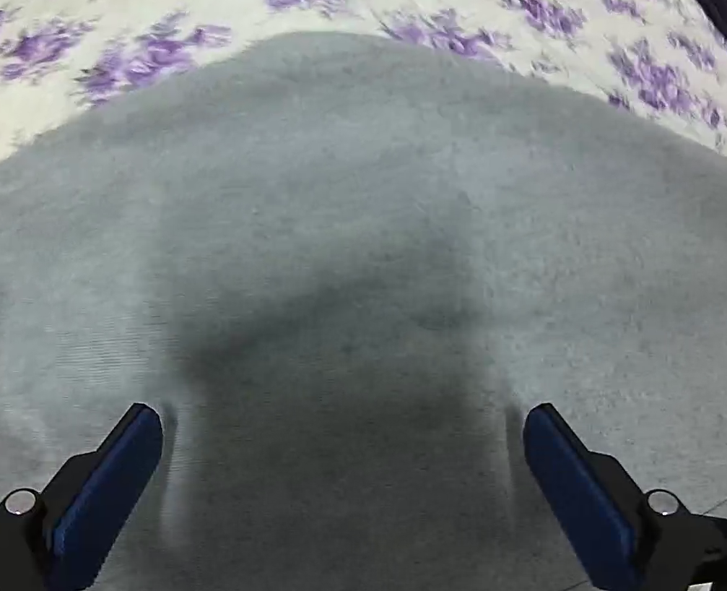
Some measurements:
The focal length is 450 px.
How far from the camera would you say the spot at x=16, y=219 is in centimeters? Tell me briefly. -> Estimated at 13 cm.
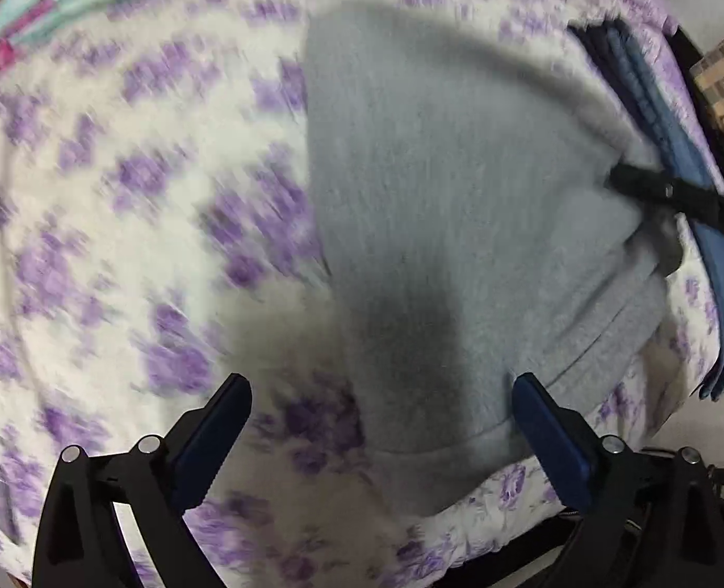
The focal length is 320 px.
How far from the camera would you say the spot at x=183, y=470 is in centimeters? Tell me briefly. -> Estimated at 6 cm.
